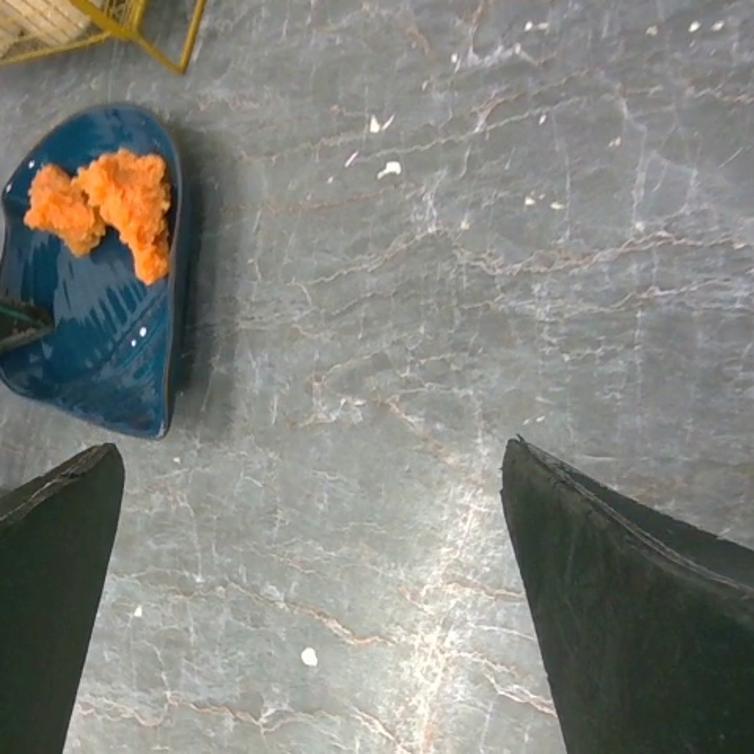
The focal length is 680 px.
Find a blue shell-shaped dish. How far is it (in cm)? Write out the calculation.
Location: (95, 369)
Edge pixels: (85, 419), (106, 107)
Span in the image = √((106 − 85)² + (419 − 107)²) = 313 px
Real span ≈ 16.8 cm
Depth = focal length × real span ÷ span in the image = 680 × 16.8 ÷ 313 = 36.5 cm
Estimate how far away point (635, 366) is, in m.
0.220
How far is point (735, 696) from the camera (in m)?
0.066
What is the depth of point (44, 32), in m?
0.375
